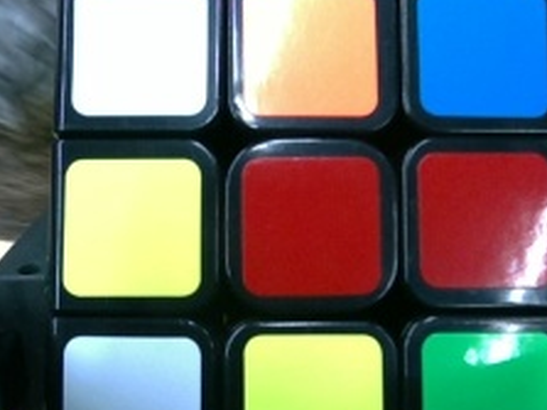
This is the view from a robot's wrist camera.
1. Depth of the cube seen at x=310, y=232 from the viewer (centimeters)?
About 6.8 centimeters from the camera.
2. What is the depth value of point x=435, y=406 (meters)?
0.065 meters or so.
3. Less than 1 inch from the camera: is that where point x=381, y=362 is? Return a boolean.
false
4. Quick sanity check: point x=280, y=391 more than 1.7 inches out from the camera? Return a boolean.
true
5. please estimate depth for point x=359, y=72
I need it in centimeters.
It's about 7.0 centimeters away.
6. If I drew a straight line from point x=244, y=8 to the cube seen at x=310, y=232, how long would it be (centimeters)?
3.0 centimeters
